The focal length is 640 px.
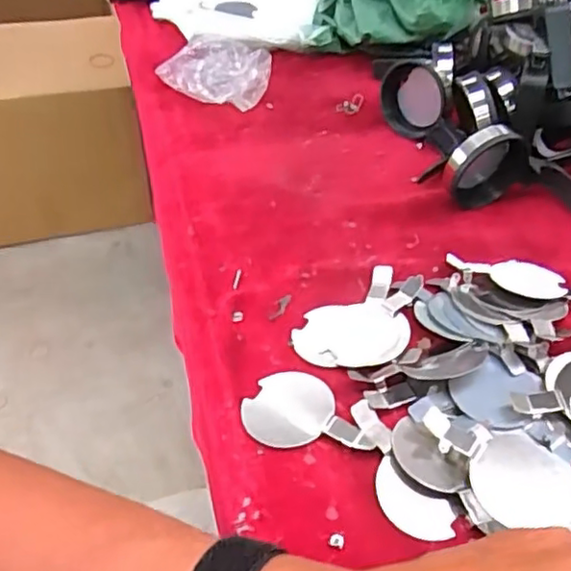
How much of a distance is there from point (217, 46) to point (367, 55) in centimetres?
17.4

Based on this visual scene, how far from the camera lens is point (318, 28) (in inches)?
27.66

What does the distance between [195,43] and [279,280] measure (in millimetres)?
306

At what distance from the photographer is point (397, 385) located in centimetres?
37.9

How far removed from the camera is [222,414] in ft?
1.222

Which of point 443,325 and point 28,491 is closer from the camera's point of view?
point 28,491

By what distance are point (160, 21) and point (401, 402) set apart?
57.6 cm

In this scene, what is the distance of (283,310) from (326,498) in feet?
0.451

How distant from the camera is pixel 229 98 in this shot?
60.2cm

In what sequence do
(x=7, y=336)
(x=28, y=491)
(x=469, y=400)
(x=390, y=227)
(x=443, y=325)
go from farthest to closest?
(x=7, y=336) → (x=390, y=227) → (x=443, y=325) → (x=469, y=400) → (x=28, y=491)

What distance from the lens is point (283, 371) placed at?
1.305 ft

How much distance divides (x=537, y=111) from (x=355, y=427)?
349mm

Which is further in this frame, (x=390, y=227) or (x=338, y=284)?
(x=390, y=227)

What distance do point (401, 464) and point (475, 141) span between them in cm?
25.3

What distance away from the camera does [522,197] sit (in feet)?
1.716

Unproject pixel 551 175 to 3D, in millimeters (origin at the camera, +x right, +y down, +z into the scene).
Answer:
(222, -92, 525)

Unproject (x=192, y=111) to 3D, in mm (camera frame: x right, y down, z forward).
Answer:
(-86, -162, 610)

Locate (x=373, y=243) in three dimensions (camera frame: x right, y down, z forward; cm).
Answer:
(6.7, -3.1, 48.2)

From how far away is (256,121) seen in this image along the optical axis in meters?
0.606

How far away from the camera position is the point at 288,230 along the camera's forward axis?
496 millimetres

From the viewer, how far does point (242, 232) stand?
49.0 centimetres

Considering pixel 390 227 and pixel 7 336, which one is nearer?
pixel 390 227

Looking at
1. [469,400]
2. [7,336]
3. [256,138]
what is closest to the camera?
[469,400]
